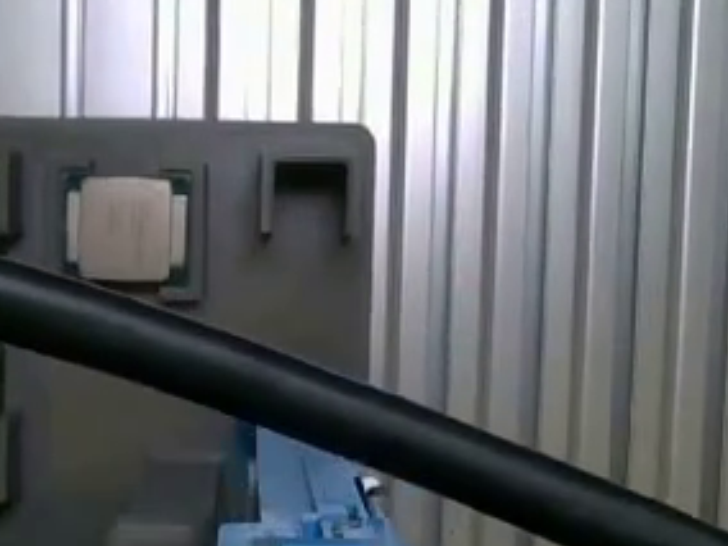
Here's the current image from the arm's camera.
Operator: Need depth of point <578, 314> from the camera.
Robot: Roughly 0.449 m
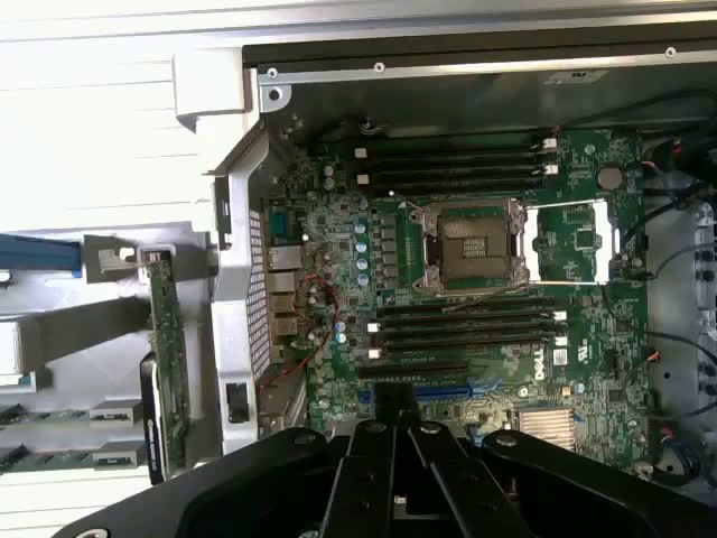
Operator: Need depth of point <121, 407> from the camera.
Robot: Roughly 0.355 m
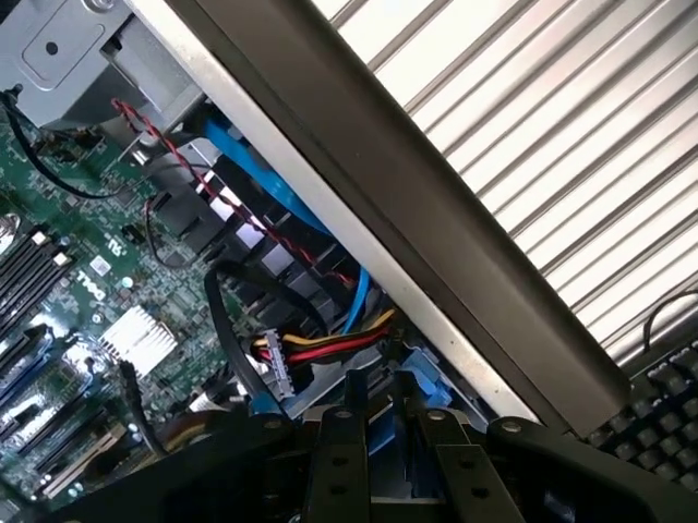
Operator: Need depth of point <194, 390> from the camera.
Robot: Roughly 0.337 m
